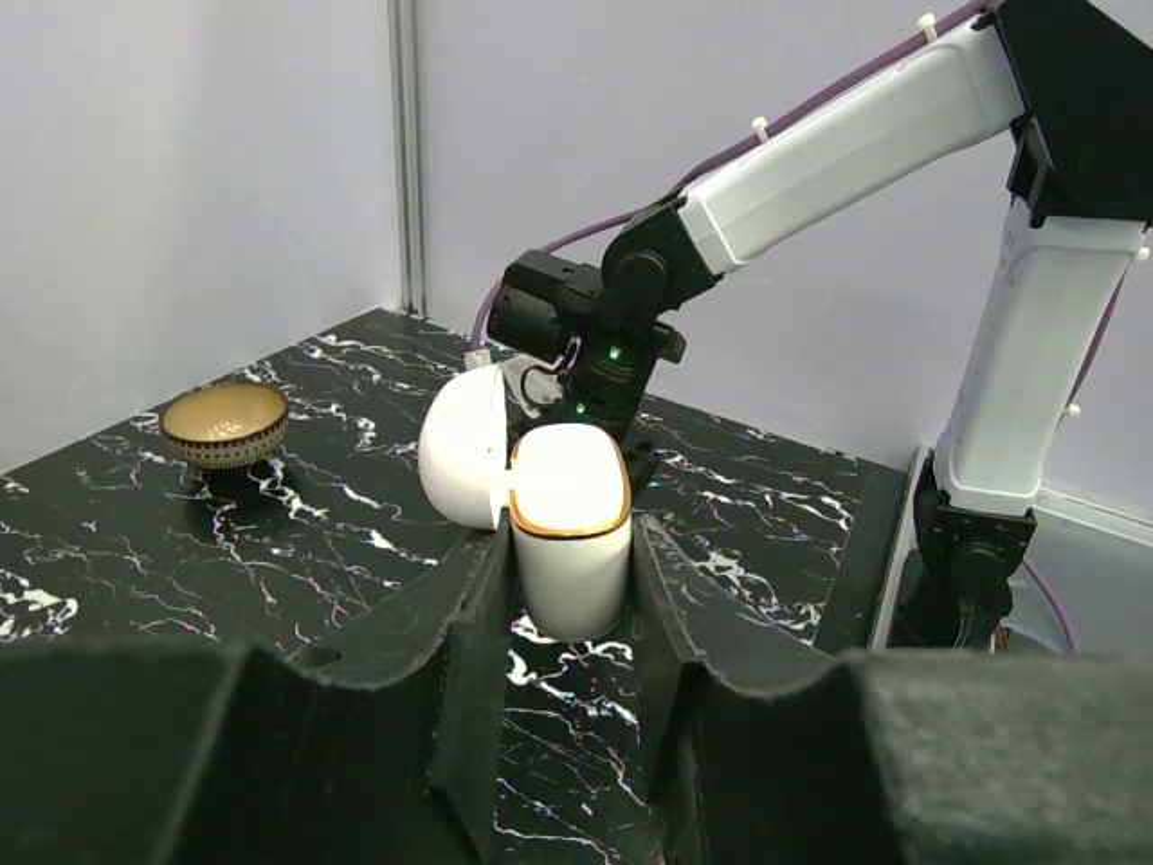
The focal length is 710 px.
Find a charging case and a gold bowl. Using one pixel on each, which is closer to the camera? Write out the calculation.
Charging case: pixel (562, 487), depth ≈ 12.7 cm
Gold bowl: pixel (222, 424), depth ≈ 67.1 cm
Comparison: 12.7 < 67.1
Closer: charging case
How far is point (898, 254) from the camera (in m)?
0.74
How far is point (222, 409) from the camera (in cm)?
68.0
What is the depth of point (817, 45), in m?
0.68
